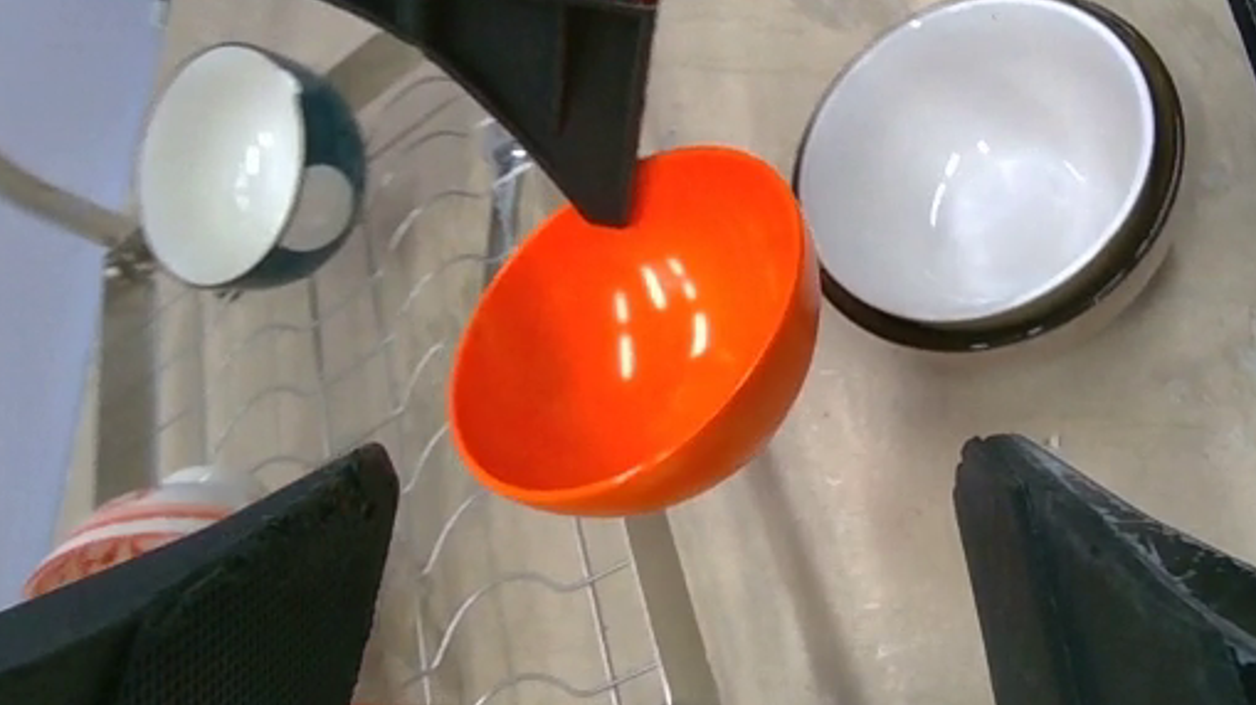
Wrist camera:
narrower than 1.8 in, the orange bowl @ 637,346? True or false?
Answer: false
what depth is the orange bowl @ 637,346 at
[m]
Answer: 0.322
